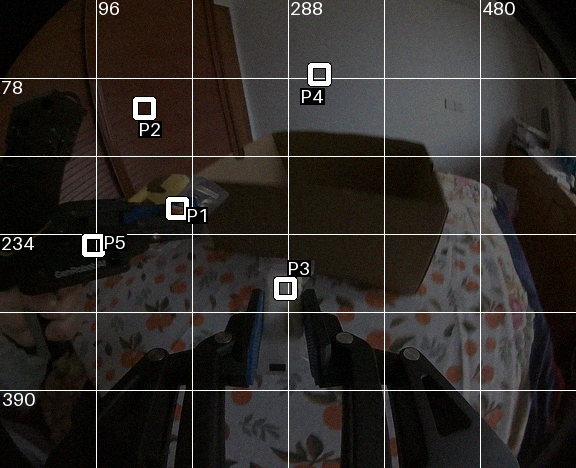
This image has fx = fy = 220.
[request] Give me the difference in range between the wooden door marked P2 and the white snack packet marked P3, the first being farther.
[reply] 528 millimeters, approximately.
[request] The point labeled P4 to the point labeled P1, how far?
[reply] approx 2000 millimeters
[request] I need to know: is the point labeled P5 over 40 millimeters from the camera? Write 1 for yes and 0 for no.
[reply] 1
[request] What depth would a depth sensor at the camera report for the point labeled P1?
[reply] 148 millimeters.
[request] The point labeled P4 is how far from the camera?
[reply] Depth: 1519 millimeters.
